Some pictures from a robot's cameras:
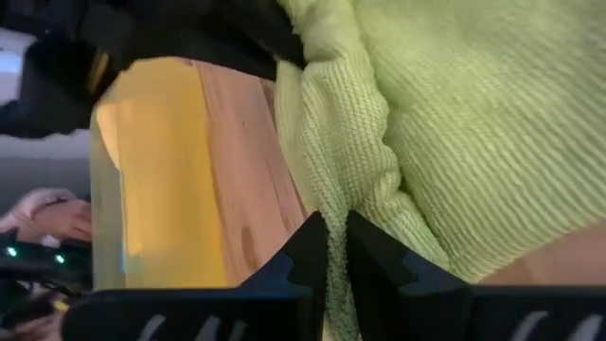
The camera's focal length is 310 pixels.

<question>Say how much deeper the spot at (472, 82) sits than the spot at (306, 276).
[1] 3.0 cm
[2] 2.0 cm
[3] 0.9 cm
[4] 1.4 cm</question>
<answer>1</answer>
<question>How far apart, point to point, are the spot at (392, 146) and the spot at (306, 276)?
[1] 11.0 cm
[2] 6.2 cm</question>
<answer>2</answer>
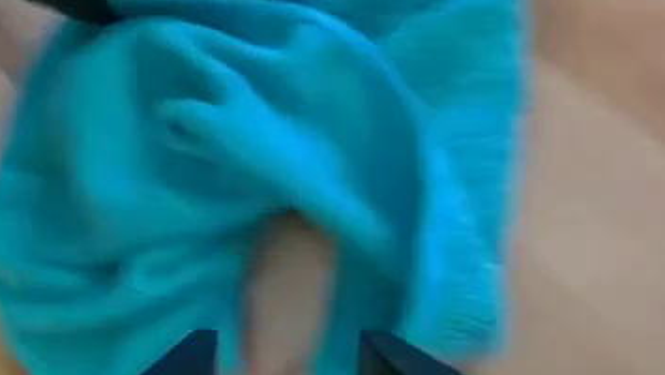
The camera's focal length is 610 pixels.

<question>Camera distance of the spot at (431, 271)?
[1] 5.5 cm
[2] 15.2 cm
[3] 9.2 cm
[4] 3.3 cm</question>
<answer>2</answer>
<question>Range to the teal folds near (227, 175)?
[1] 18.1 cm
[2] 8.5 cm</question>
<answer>1</answer>
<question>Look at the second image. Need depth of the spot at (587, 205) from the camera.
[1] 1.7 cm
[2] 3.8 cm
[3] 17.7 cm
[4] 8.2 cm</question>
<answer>3</answer>
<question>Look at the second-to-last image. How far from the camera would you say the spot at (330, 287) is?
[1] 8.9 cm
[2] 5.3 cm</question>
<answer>1</answer>
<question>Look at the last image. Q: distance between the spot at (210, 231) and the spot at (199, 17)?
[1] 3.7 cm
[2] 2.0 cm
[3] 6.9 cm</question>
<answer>3</answer>
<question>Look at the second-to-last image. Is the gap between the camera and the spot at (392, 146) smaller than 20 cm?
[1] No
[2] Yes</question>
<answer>2</answer>
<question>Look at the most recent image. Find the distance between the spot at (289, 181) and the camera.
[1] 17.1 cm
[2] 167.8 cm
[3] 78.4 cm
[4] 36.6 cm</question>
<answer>1</answer>
